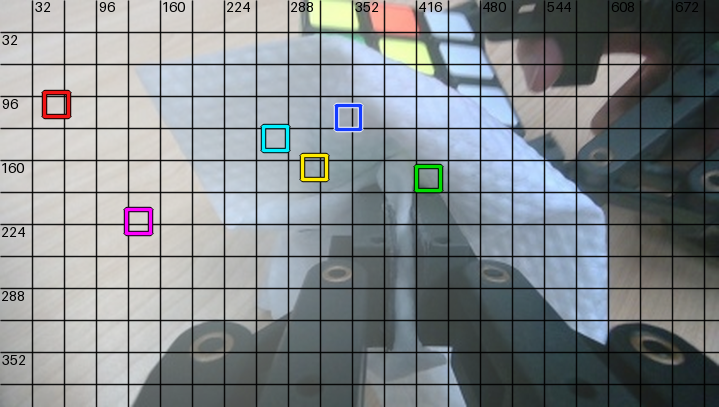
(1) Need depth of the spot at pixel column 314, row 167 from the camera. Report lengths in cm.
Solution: 9.6
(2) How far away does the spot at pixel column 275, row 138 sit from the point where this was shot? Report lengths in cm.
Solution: 9.0
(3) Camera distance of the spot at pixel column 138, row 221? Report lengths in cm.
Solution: 17.8
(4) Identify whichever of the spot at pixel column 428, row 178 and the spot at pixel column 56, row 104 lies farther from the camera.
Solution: spot at pixel column 56, row 104
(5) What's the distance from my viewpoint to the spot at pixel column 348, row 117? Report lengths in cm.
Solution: 8.2
